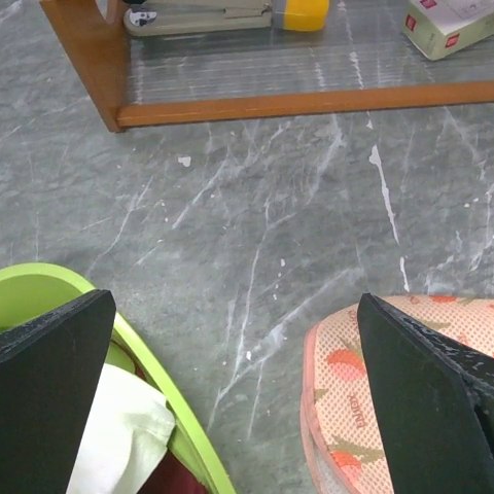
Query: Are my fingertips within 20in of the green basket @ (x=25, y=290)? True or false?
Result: True
